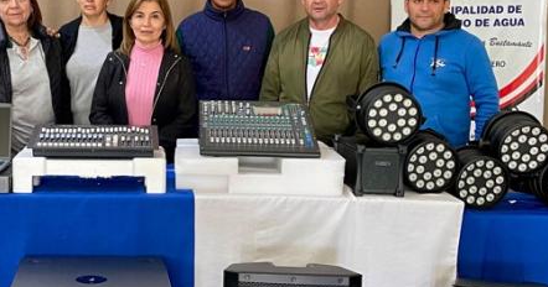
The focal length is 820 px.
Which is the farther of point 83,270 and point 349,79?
point 349,79

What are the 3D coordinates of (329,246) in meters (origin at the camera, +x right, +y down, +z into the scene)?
(0.17, 0.33, 2.65)

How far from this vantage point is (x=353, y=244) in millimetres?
2649

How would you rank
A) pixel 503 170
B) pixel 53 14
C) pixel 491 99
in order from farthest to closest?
1. pixel 53 14
2. pixel 491 99
3. pixel 503 170

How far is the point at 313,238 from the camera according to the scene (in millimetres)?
2636

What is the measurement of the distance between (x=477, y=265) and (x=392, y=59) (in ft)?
3.98

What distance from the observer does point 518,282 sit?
2661mm

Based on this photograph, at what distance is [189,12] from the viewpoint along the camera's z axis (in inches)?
182

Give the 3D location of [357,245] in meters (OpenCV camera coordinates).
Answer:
(0.26, 0.32, 2.65)

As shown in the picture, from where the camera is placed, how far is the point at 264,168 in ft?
8.80

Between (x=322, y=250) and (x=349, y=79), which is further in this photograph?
(x=349, y=79)

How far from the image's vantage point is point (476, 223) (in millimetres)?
2722

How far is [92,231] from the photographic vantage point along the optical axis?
253cm

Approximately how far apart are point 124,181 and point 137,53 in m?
0.92

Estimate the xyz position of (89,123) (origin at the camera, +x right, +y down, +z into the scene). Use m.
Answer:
(-0.81, -0.09, 3.54)

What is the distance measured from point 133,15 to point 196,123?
537mm

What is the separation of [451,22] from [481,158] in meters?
1.05

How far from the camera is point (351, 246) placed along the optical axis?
265 cm

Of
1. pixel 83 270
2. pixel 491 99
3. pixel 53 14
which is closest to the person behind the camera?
pixel 83 270

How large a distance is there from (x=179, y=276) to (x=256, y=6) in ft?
8.03

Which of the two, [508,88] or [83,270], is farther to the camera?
[508,88]

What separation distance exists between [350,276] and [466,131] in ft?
5.39

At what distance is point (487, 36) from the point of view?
478 centimetres
